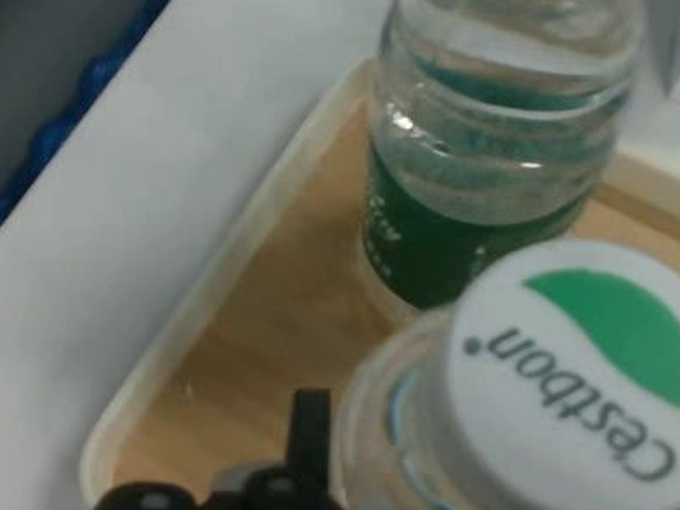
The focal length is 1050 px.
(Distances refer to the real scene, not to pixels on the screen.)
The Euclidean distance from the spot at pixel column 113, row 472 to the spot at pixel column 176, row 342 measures 0.043 m.
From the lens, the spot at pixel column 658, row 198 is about 0.349 m away.
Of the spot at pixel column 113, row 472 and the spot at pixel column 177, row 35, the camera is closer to the spot at pixel column 113, row 472.
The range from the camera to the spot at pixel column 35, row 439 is 0.319 m.
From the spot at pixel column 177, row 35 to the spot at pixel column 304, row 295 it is 0.117 m.
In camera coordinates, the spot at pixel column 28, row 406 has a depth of 0.324 m.
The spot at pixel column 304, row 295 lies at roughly 0.335 m from the camera.
